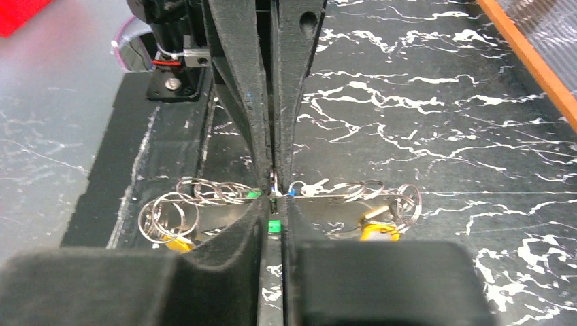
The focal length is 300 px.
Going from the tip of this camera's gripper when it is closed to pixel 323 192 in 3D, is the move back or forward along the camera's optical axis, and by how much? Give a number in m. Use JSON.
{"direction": "forward", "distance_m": 0.157}

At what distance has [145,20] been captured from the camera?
0.343m

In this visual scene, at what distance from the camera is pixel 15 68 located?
1.403ft

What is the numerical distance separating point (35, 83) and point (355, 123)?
44.3 cm

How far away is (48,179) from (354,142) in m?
0.346

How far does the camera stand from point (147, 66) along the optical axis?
0.418 m

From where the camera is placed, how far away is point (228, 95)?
17.6 centimetres

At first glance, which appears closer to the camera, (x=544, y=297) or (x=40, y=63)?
(x=544, y=297)

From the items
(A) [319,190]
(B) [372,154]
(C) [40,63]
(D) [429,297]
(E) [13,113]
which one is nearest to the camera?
(D) [429,297]

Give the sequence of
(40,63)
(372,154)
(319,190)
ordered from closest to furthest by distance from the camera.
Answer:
1. (319,190)
2. (372,154)
3. (40,63)

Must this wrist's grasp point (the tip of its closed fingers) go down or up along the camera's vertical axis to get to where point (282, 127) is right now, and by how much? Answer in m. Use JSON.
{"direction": "up", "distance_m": 0.035}

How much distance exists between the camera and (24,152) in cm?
34.8

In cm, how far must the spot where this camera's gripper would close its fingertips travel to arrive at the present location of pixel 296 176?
16.8

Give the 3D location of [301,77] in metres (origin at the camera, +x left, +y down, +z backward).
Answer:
(-0.006, -0.039, -0.132)

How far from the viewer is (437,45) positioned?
0.416 m

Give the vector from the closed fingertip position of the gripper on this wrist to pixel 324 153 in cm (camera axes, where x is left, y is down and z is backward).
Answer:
(-4.8, -3.2, -18.1)

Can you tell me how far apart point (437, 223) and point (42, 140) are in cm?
45.9

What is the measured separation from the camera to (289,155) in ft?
0.467

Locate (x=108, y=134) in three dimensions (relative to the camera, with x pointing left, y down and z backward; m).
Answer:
(0.219, -0.039, -0.355)

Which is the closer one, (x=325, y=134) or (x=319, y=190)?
(x=319, y=190)

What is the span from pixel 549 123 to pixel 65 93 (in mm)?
611

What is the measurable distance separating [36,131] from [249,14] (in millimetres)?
387

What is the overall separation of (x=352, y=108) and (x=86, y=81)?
0.366 metres

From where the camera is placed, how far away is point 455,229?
28.1 centimetres

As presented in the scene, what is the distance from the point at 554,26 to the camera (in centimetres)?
42.3

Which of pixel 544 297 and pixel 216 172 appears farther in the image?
pixel 216 172

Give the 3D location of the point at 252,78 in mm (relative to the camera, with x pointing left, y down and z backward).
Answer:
(16, -38, -128)
